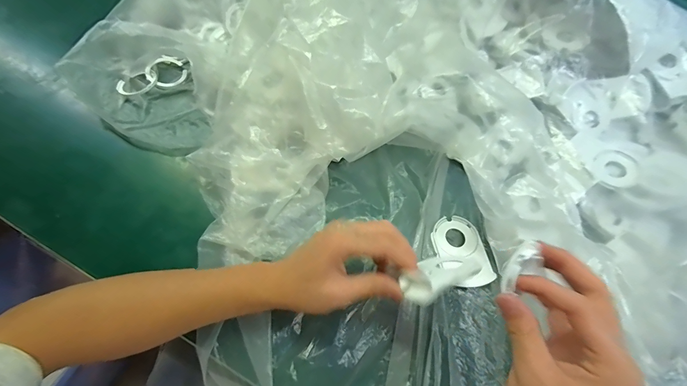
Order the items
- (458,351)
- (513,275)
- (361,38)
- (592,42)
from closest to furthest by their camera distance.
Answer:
(513,275), (361,38), (458,351), (592,42)

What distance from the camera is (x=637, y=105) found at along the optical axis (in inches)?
16.00

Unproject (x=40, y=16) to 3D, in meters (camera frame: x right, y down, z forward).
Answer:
(-0.478, -0.279, 0.495)

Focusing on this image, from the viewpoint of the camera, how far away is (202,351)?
1.002 ft

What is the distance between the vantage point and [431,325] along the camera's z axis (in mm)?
322

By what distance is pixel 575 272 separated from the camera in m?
0.22

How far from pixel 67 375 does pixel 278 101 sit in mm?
930

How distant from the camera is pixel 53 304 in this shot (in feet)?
0.86

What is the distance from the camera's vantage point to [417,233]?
361 millimetres

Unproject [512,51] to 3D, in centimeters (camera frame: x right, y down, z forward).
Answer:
(22.0, -18.4, 40.7)

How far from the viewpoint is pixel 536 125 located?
326 mm

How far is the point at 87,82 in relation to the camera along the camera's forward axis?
1.328 feet

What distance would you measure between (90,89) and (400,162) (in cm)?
41.2

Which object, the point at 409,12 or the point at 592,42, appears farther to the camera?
the point at 592,42

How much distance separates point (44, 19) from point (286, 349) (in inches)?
24.70

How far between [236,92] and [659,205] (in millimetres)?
510

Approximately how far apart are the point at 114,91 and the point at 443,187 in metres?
0.45

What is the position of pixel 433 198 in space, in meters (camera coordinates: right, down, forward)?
(0.111, 0.007, 0.387)

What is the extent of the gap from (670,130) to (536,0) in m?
0.25

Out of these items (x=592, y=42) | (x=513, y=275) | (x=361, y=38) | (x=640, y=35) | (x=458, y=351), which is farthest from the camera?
(x=592, y=42)

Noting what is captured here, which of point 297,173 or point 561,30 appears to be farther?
point 561,30

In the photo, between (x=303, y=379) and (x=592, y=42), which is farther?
(x=592, y=42)

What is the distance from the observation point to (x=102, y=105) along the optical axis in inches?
15.83
